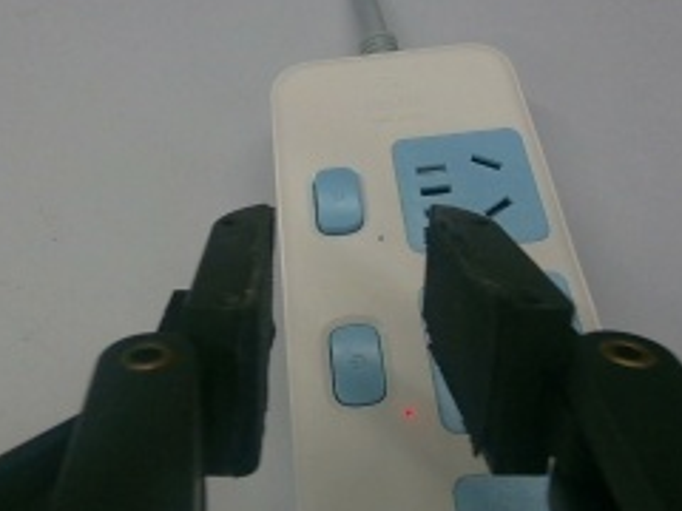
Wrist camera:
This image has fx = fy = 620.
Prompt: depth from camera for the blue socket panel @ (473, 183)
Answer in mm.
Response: Its depth is about 157 mm.

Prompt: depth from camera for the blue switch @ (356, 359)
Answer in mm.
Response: Its depth is about 137 mm.

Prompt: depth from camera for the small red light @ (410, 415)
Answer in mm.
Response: Its depth is about 131 mm.

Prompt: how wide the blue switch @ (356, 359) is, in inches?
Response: The blue switch @ (356, 359): about 0.4 in.

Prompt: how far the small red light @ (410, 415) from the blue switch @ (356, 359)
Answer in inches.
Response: I get 0.7 in.

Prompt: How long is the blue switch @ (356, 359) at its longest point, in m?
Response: Best guess, 0.018 m.

